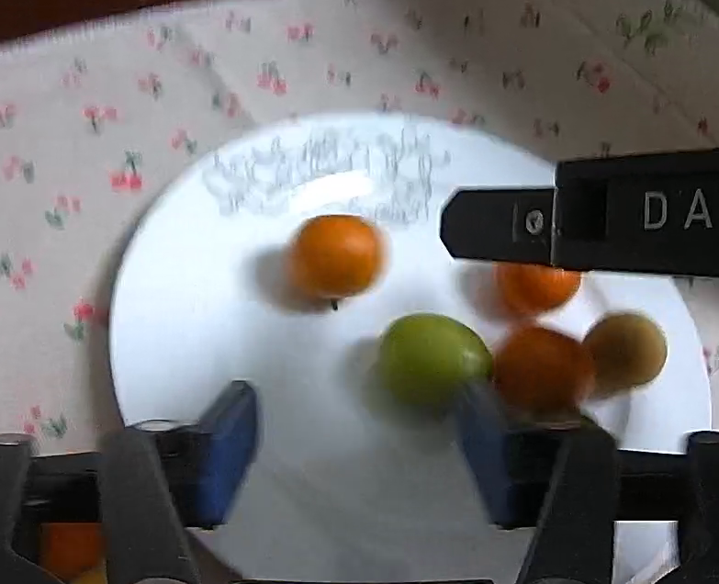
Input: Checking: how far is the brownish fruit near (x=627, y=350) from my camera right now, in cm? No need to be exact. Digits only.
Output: 21
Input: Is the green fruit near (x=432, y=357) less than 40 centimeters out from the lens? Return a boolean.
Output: True
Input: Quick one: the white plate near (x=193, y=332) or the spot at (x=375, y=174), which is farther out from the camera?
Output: spot at (x=375, y=174)
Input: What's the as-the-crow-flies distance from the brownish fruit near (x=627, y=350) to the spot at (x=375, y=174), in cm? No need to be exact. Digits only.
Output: 12
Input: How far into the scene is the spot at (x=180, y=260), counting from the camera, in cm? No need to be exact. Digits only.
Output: 22
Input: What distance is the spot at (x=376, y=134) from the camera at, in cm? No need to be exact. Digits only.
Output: 28
